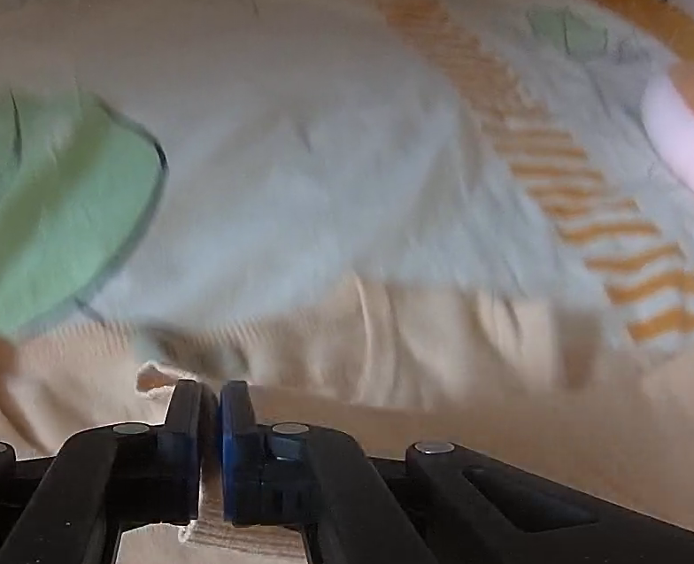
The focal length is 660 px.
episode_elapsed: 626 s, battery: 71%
[request] Depth estimate for the sweater at (x=399, y=364), please.
[reply] 11.5 inches
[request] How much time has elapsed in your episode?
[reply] The episode has been running for 626 seconds.
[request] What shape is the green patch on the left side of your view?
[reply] The part of the green patch that is visible is rounded, with a curved dark outline.
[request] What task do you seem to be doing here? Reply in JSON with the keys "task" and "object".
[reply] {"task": "gripping and handling fabric, possibly to fold or arrange it", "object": "peach-coloured cloth item"}
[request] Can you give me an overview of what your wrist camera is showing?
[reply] A black gripper is at the bottom of the view, with its jaws close together at a peach-coloured piece of fabric that looks like a garment. Behind it is a pale printed cloth with a green shape on the left and an orange striped band on the right. The picture is a bit blurry.
